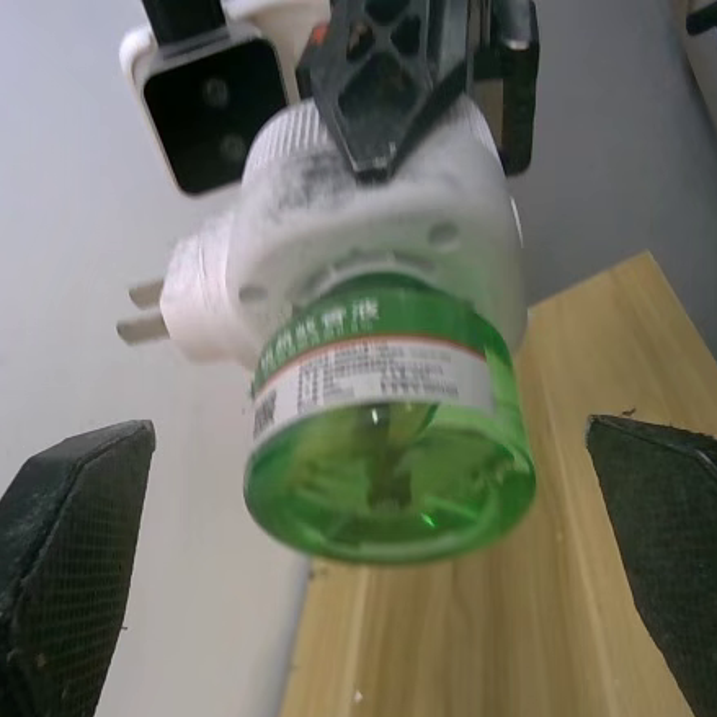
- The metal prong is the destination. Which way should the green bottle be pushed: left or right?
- left
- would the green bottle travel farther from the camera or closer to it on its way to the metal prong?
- farther
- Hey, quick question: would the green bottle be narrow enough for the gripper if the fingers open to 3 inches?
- yes
